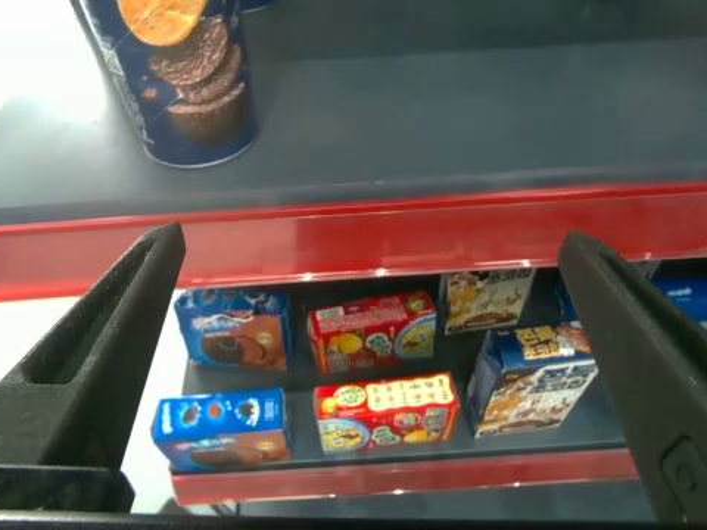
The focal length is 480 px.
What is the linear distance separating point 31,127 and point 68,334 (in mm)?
244

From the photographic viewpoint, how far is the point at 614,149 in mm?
257

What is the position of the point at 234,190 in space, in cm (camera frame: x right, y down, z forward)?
(-5.8, -3.6, 23.1)

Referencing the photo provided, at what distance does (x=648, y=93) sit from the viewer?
294 mm

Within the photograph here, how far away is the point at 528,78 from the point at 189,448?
0.449m

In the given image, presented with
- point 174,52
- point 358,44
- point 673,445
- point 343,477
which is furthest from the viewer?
point 343,477

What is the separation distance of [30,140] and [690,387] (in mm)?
308

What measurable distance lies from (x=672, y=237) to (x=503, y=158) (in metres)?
0.096

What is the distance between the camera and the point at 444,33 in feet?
1.121

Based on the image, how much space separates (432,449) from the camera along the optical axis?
533mm

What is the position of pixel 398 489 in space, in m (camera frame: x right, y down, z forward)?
(0.050, 0.255, 0.543)

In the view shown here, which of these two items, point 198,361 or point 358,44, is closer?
point 358,44

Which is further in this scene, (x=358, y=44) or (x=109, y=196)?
(x=358, y=44)

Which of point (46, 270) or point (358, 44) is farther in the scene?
point (358, 44)

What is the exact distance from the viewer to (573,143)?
0.851 feet

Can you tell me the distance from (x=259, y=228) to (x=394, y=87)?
0.134 metres

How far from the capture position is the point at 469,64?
0.319 metres

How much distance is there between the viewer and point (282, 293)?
1.848 feet

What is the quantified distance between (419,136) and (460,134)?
0.89 inches

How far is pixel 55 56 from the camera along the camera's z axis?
332mm

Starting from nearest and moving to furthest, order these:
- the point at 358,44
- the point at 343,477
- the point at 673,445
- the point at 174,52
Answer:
the point at 673,445, the point at 174,52, the point at 358,44, the point at 343,477

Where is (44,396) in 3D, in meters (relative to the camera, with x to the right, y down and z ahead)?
(-0.049, 0.021, 0.073)

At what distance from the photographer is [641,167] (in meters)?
0.246
